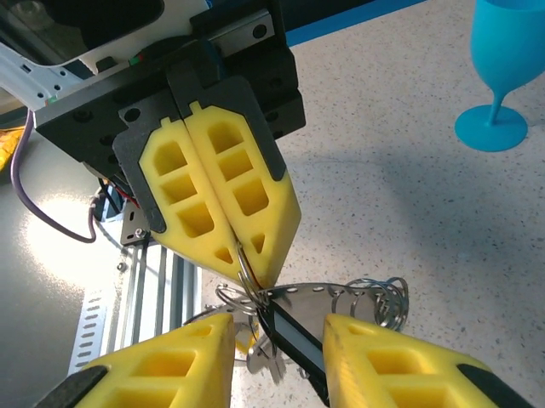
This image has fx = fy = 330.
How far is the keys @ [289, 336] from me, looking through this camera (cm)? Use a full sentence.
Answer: The camera sees the keys @ [289, 336] at a depth of 10.3 cm.
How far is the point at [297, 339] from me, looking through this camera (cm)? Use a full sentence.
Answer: The camera sees the point at [297, 339] at a depth of 10.3 cm.
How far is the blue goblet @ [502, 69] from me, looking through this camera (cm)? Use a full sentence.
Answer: The camera sees the blue goblet @ [502, 69] at a depth of 29.9 cm.
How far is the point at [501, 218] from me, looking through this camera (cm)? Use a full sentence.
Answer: The camera sees the point at [501, 218] at a depth of 33.6 cm.
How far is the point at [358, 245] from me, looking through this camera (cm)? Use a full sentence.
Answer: The camera sees the point at [358, 245] at a depth of 36.4 cm.
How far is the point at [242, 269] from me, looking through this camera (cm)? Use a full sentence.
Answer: The camera sees the point at [242, 269] at a depth of 10.9 cm.
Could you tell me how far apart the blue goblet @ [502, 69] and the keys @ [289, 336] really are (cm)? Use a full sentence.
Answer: The direct distance between the blue goblet @ [502, 69] and the keys @ [289, 336] works out to 32.6 cm.
